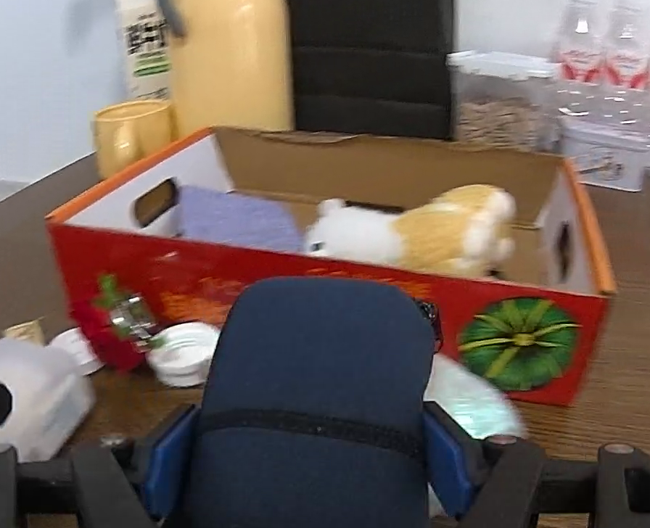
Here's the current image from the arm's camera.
Compare the depth of the white-and-tan plush toy at (424, 228) and the purple cloth at (236, 220). Which is farther?
A: the white-and-tan plush toy B: the purple cloth
B
Along the viewing direction, how far away is the dark navy soft case at (315, 387)?
A: 2.6 cm B: 5.7 cm C: 12.2 cm
C
What is the distance between the purple cloth at (236, 220) and the dark navy soft case at (315, 387), measured point to point?
A: 32.2 cm B: 7.9 cm C: 15.9 cm
A
In this photo, does the spot at pixel (486, 422) lie less than 11 cm from the point the shot was taken from?
A: Yes B: No
B
Can you tell how far the spot at pixel (337, 298) is from the camera?
A: 21.9 cm B: 8.9 cm C: 5.7 cm D: 14.0 cm
D
how far the spot at pixel (372, 508) from the white-and-tan plush toy at (424, 228)
A: 39.3 cm B: 21.2 cm
B
What's the depth of the spot at pixel (85, 306) in this frame?
A: 27.8 cm B: 51.0 cm
A
